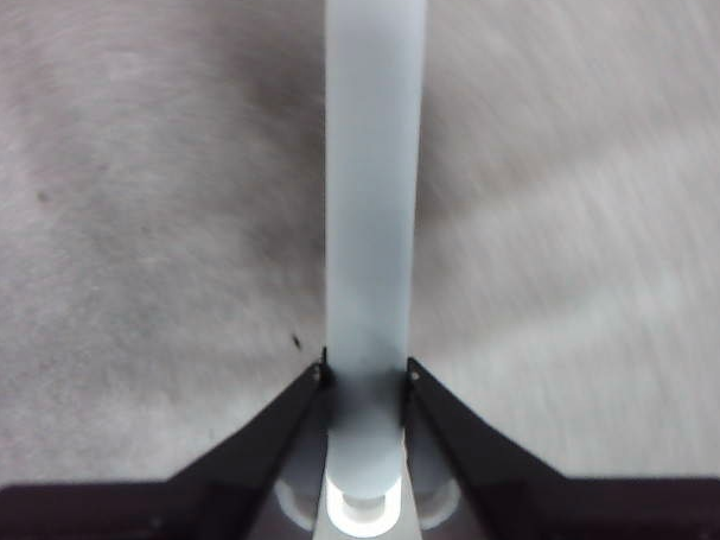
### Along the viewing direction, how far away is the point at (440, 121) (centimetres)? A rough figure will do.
24

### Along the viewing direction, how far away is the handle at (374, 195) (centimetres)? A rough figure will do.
11

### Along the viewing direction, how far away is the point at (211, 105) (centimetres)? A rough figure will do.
24

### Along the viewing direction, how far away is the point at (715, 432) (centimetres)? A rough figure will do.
22

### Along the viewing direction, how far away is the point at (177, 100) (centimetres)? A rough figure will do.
24

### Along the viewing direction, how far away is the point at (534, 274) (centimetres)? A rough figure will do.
23

